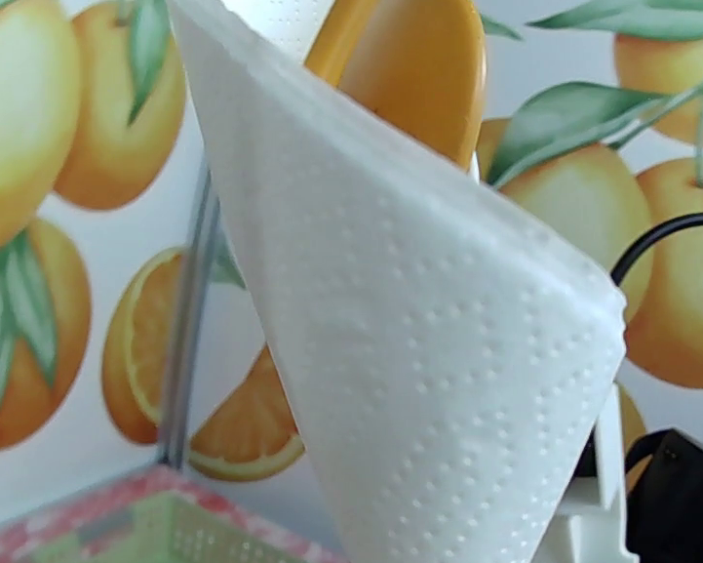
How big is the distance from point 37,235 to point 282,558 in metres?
0.432

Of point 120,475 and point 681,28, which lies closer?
point 681,28

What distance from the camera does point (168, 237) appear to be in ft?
2.833

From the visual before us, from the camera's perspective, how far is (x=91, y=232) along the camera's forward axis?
735mm

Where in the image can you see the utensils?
[420, 45]

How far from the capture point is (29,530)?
663mm

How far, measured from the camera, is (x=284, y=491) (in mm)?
886

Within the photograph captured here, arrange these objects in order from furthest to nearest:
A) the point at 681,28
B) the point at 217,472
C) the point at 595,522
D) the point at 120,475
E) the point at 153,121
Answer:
the point at 217,472 > the point at 120,475 > the point at 153,121 > the point at 681,28 > the point at 595,522

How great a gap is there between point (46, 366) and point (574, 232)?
628 millimetres

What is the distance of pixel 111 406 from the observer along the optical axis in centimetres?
83.7

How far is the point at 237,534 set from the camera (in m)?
0.645

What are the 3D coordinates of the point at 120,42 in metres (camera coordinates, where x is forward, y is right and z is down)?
(0.684, -0.270, -0.275)

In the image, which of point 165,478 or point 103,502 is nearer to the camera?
point 103,502

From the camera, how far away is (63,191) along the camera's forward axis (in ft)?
2.229

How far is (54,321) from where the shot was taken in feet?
2.346

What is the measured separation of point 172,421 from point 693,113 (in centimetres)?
80.9

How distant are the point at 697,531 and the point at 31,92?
0.676 meters

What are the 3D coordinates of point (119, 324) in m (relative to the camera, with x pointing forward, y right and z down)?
(0.817, -0.303, 0.052)
